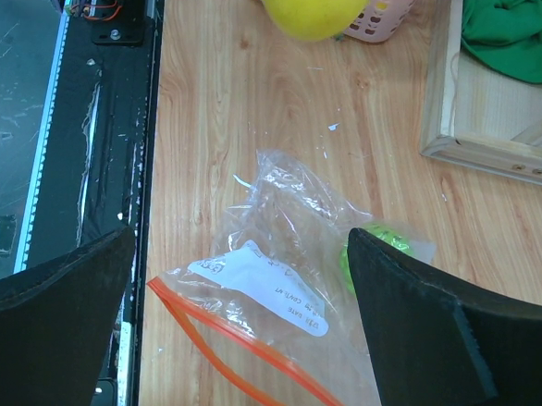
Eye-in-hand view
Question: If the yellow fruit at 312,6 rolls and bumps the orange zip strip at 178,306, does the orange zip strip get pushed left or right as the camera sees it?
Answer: Left.

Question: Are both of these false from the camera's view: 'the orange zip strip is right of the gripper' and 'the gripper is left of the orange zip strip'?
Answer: Yes.

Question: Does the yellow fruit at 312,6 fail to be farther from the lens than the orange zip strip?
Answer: Yes.

